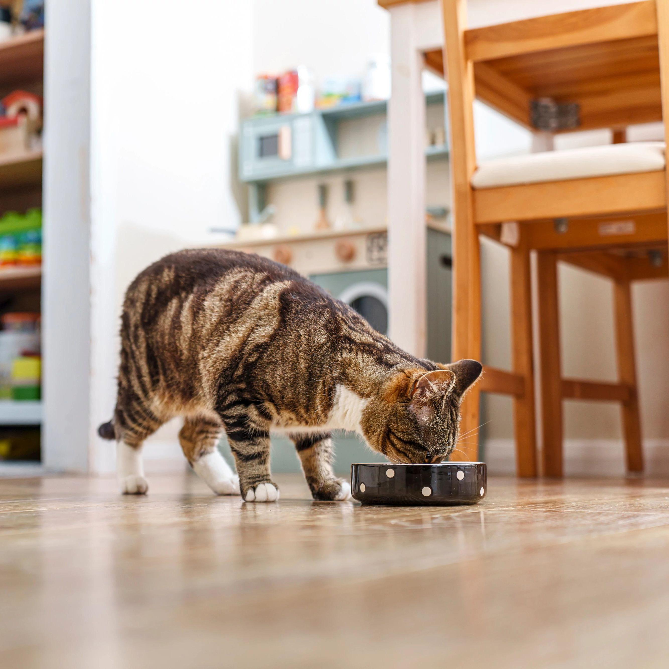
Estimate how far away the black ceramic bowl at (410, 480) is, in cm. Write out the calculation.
Endpoints: (350, 483), (486, 483)
Physical size ≈ 20.4 cm
Apparent size = 486 - 350 = 136 px
Focal length ≈ 860 px
Depth = focal length × physical size / apparent size = 860 × 20.4 / 136 = 129.0 cm
